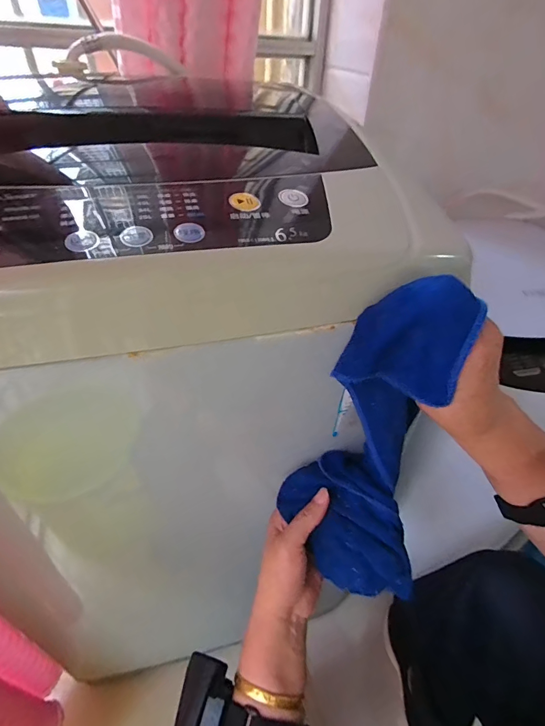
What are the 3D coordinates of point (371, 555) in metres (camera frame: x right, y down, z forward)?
(0.088, 0.170, 0.347)

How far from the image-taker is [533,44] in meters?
0.697

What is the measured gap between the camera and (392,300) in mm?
279

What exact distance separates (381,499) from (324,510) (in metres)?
0.054

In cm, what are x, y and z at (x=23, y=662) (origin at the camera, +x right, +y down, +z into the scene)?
(-39.2, 47.2, 61.8)

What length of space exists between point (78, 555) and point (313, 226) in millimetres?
705

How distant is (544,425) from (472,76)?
66.1 centimetres

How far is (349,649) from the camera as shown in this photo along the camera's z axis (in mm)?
819

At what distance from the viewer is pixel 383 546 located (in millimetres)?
350

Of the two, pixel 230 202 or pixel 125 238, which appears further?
pixel 230 202

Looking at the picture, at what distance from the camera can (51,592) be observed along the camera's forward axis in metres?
0.548

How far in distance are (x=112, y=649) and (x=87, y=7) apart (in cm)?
107.5

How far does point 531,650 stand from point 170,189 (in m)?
0.589

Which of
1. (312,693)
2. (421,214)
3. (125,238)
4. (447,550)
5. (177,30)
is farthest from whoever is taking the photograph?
(312,693)

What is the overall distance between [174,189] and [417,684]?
79.0 cm

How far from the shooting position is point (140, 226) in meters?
0.263

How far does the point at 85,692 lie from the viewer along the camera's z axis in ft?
2.233

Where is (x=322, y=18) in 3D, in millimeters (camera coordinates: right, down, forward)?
(93, -644, 733)

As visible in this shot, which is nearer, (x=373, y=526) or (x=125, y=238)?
(x=125, y=238)

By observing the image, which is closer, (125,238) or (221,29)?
(125,238)

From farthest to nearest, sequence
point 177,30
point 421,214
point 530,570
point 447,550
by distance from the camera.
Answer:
point 447,550 > point 177,30 > point 530,570 > point 421,214

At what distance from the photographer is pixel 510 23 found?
0.688 meters

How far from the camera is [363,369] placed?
308mm
